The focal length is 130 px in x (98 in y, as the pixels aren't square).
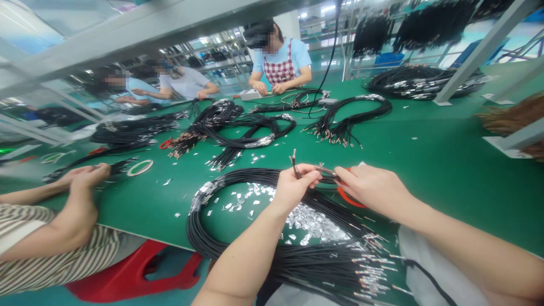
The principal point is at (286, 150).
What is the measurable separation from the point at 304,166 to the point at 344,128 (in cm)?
35.8

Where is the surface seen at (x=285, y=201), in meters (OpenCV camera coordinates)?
(-0.002, 0.107, 0.212)

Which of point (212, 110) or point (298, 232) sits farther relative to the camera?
point (212, 110)

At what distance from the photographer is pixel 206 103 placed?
109.9 cm

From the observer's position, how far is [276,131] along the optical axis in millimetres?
556

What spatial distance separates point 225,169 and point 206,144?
245 mm

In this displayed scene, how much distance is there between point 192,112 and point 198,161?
0.685 m

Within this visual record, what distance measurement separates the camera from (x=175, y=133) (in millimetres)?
784

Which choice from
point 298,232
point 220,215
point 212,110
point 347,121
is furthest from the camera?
point 212,110

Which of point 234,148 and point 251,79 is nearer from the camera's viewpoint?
point 234,148

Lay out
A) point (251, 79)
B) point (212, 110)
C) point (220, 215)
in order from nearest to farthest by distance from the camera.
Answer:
point (220, 215) → point (212, 110) → point (251, 79)

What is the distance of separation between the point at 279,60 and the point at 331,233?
4.094ft

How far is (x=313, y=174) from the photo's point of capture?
0.790ft

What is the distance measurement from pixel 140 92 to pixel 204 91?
0.443m

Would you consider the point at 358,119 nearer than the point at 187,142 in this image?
Yes

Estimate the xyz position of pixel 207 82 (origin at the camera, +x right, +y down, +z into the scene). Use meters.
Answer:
(-0.768, -0.874, 1.276)

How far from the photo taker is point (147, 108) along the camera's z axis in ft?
4.115

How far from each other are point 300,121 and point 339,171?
451 mm

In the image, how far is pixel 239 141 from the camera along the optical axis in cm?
55.3

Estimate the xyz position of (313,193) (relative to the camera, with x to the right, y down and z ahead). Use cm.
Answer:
(7.0, 14.6, 34.6)

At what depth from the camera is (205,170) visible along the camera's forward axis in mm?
493

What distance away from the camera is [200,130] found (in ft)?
2.113

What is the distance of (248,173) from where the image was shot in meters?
0.416
